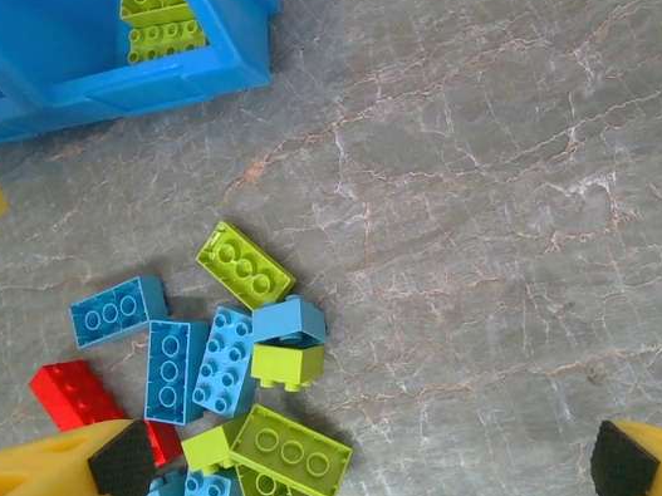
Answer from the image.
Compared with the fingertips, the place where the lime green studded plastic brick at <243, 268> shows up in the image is higher.
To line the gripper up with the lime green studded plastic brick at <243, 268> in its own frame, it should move 82mm left and 71mm down.
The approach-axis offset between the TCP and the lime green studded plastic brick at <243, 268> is 212mm.
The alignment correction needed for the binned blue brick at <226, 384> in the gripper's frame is 87mm left and 127mm down.
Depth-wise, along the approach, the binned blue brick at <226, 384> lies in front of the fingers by 165mm.
